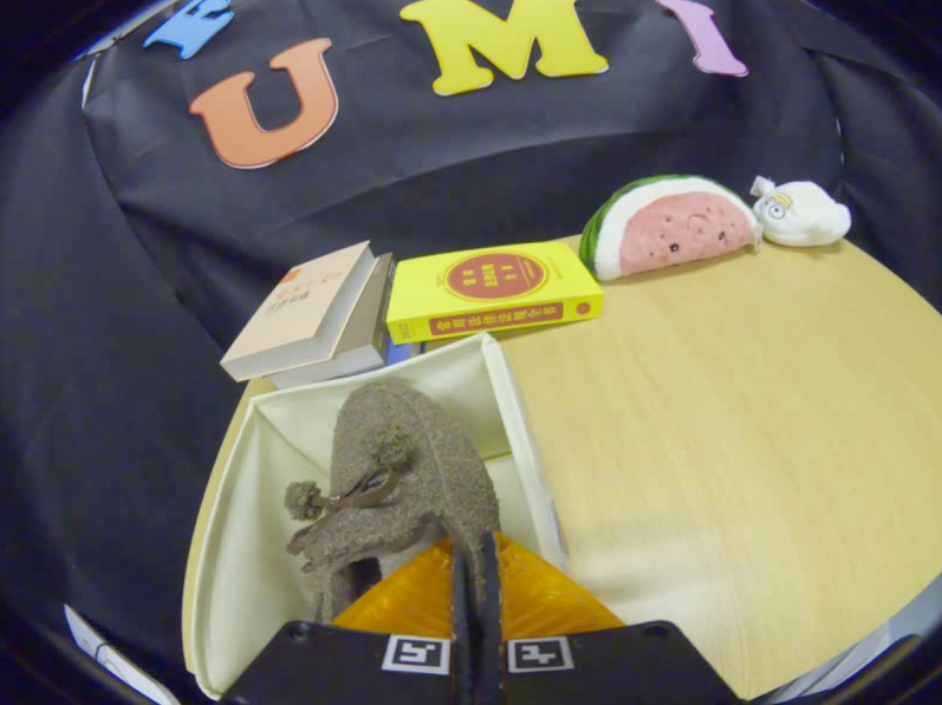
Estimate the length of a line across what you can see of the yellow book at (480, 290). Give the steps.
Physical size ≈ 26.3 cm
Opposite edges: (389, 303), (591, 276)
Size in pixels = √((591 - 389)² + (303 - 276)²) = 204 px
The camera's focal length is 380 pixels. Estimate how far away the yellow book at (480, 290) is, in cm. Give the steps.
Depth = focal length × physical size / size in pixels = 380 × 26.3 / 204 = 49.0 cm
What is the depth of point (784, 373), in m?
0.323
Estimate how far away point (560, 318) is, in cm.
46.1
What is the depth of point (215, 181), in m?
0.562
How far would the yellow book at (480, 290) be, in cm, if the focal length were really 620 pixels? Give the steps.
Depth = focal length × physical size / size in pixels = 620 × 26.3 / 204 = 79.9 cm
